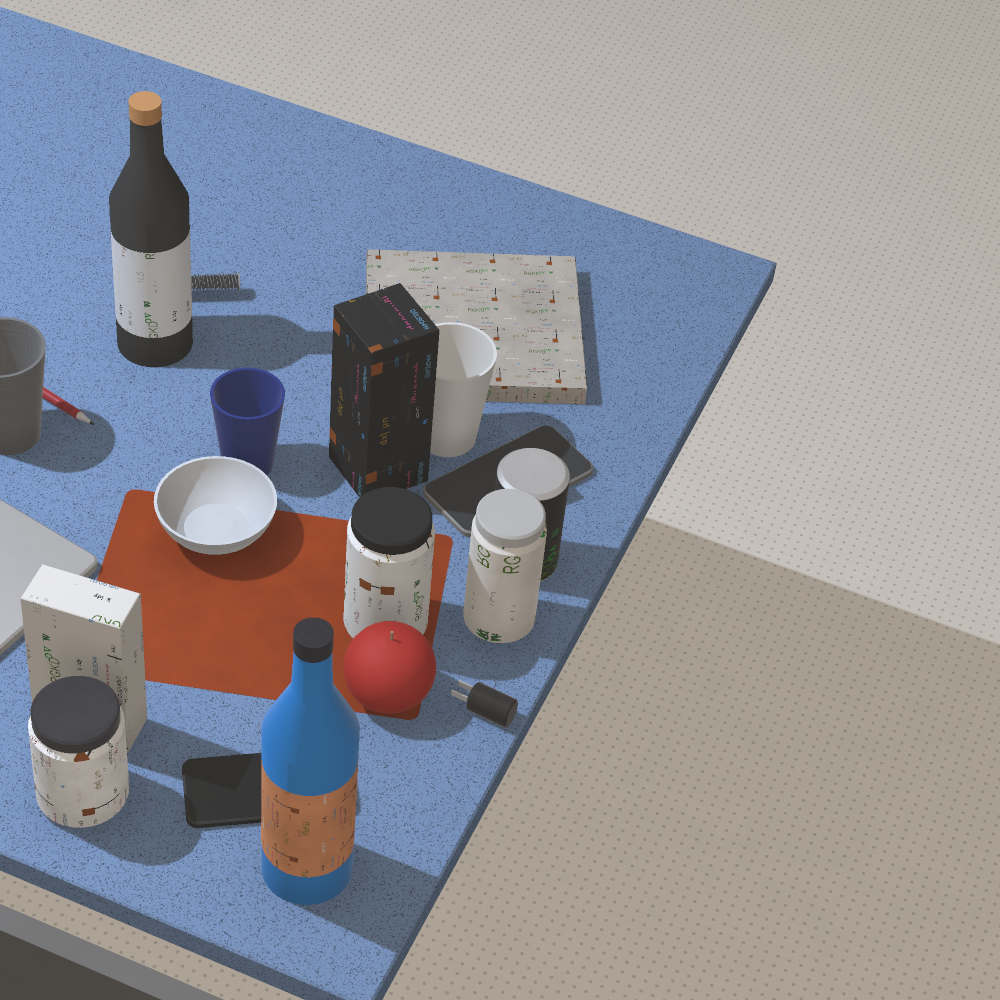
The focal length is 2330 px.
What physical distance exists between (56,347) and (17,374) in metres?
0.198

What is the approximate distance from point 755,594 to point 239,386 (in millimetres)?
1369

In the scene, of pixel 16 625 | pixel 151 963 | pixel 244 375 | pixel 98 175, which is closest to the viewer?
pixel 16 625

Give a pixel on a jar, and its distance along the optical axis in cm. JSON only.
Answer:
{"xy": [388, 560], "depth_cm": 201.4}

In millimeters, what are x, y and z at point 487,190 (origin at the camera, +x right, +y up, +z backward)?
(-14, 342, -2574)

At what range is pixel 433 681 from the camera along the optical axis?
204.1cm

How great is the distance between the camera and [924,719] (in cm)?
327.7

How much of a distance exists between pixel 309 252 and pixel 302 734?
83.7 cm

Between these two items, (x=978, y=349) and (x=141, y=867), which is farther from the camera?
(x=978, y=349)

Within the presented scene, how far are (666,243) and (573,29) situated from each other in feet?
6.317

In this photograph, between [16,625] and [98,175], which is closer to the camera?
[16,625]

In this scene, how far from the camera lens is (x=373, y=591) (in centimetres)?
204.5

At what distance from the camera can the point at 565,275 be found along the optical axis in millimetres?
2449

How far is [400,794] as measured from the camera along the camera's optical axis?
2.000 m

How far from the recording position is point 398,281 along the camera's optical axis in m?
2.422

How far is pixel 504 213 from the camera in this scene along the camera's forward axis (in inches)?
100.36

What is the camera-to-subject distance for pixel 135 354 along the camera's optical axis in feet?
7.651

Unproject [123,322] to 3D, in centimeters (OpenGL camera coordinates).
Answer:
(-37.3, 17.6, -231.2)
